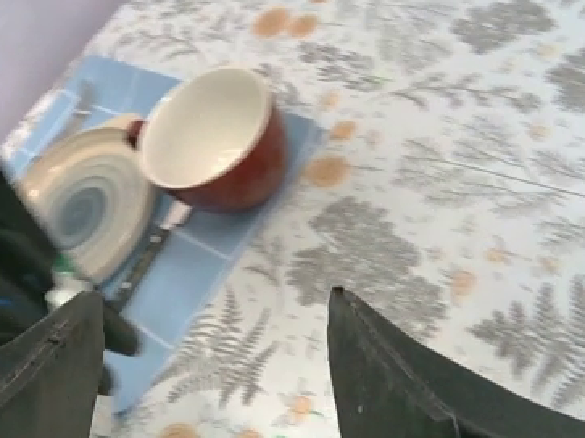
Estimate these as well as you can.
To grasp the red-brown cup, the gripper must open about 11.0 cm.
